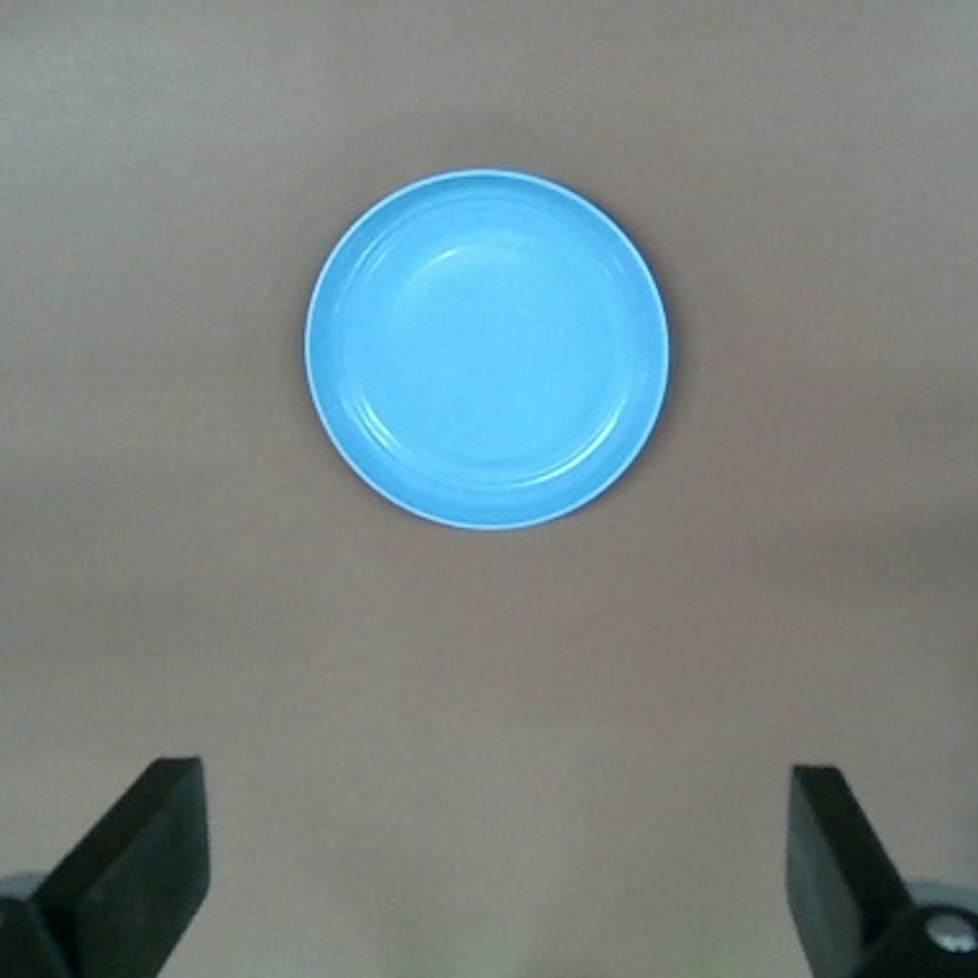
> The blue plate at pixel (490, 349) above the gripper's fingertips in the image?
Yes.
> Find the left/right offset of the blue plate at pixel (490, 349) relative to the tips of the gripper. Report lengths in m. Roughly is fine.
Should be 0.03 m to the left.
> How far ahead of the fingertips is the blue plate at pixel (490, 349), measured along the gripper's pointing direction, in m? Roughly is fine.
About 0.40 m.
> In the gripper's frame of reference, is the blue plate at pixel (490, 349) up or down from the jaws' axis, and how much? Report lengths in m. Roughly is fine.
The gripper should go 0.06 m up.
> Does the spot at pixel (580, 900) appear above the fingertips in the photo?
No.
